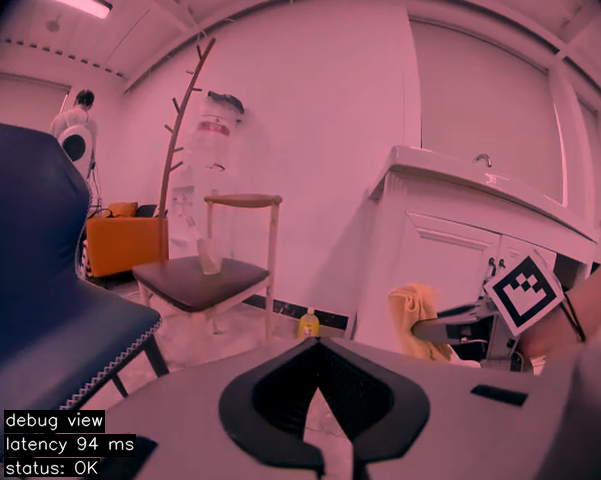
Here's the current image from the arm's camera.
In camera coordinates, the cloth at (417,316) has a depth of 20.3 cm.
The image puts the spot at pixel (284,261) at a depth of 101.4 cm.
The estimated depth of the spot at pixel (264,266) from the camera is 105.9 cm.
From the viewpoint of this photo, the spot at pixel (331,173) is 88.7 cm away.
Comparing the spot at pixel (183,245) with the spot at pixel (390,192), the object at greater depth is the spot at pixel (183,245).
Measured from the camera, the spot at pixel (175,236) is 92.4 cm away.
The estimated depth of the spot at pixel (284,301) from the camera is 103.7 cm.
